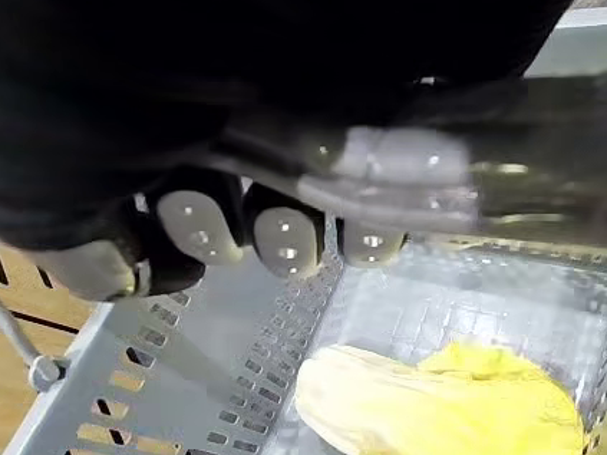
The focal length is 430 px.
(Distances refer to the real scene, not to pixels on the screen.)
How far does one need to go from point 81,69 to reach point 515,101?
0.167ft

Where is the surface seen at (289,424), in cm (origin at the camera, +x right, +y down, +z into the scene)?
(-1.1, 16.0, 33.6)

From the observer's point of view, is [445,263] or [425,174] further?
[445,263]

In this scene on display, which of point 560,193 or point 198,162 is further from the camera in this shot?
point 198,162

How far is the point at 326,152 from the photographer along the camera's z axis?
2.47 inches

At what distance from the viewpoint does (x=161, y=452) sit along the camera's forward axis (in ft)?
0.797

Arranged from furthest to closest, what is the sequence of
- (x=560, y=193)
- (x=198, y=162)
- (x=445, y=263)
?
(x=445, y=263) > (x=198, y=162) > (x=560, y=193)

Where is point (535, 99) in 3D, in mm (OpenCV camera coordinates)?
(27, -15, 54)

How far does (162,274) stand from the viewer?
0.096m

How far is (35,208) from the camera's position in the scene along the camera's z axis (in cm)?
6.7

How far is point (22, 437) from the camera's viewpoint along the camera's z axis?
0.576 ft

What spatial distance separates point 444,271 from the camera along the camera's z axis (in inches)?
13.82

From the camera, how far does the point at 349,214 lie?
6.5cm

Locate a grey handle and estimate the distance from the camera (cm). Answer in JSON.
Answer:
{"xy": [599, 164], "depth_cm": 4.8}

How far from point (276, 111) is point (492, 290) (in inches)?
11.99

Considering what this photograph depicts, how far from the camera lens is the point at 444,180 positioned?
55 millimetres

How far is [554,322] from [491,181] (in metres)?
0.291
